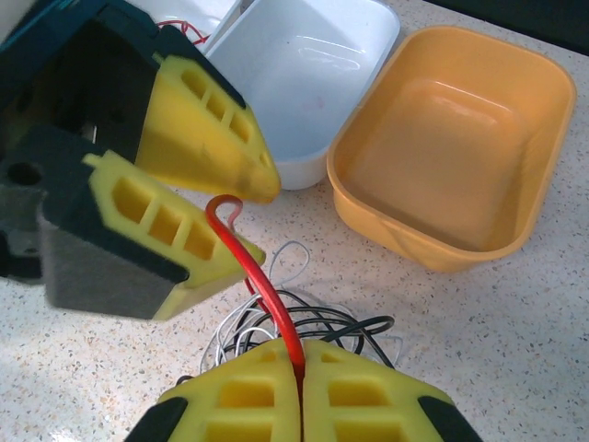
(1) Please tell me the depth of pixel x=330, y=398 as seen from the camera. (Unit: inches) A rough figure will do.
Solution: 3 inches
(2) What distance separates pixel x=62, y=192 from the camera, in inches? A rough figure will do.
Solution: 3 inches
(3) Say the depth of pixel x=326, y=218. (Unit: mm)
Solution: 341 millimeters
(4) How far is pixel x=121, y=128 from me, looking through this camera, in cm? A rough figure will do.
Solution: 13 centimeters
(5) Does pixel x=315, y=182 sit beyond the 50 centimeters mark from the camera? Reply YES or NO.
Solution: NO
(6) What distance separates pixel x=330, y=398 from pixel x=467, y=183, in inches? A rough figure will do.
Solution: 13 inches
